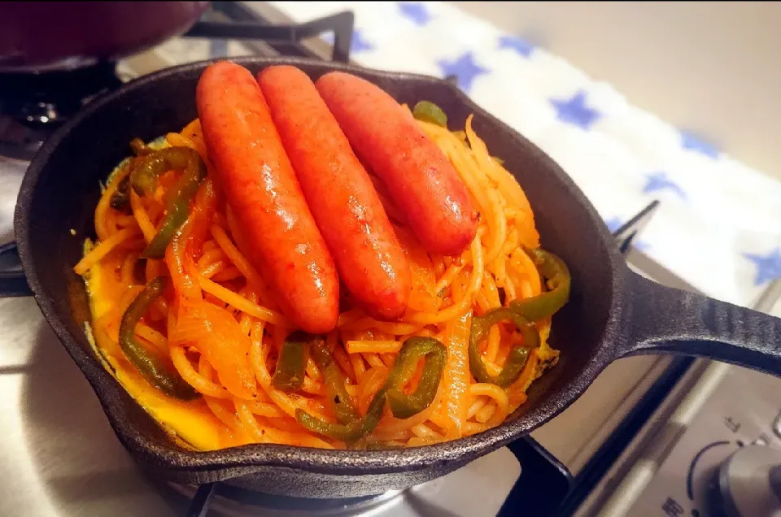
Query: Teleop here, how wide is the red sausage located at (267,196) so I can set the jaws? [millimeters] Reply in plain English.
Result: Somewhere near 19 mm.
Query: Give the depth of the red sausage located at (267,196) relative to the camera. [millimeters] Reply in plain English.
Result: The red sausage located at (267,196) sits about 238 mm away.
